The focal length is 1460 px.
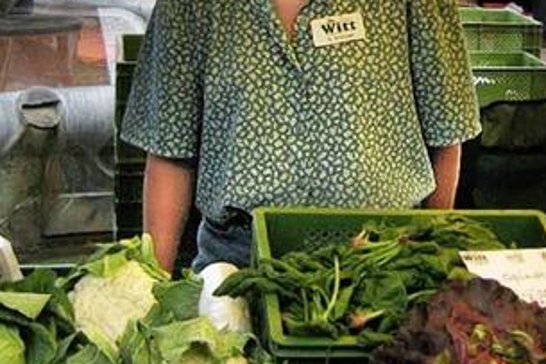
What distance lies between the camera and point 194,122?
354cm

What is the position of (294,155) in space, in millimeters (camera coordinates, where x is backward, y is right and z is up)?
(-3374, 49, 62)

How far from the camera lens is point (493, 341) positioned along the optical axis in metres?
2.28

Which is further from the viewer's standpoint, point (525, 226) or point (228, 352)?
point (525, 226)

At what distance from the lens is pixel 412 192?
3.49 metres

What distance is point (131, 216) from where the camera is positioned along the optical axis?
4927 millimetres

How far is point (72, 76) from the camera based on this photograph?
29.4 ft

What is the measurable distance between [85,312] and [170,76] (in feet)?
3.42

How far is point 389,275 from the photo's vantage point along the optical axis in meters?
2.60

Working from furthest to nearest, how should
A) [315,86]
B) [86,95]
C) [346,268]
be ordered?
[86,95] > [315,86] > [346,268]

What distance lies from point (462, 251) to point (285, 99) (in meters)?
0.81

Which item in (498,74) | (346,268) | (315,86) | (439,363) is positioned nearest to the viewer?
(439,363)

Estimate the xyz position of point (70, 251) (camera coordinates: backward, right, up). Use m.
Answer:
(-6.44, -0.90, -0.31)

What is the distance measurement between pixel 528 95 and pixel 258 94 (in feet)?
7.94

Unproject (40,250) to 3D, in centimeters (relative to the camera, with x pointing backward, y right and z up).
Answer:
(-643, -103, -30)

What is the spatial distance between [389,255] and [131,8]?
380 inches

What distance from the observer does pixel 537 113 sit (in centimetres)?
462

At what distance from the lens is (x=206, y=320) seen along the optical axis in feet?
7.97

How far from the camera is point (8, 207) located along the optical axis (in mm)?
6503

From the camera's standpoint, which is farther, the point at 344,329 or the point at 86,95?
the point at 86,95

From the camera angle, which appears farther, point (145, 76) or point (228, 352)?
point (145, 76)

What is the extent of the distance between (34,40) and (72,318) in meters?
8.13

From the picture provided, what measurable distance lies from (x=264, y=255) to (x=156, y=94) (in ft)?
2.95
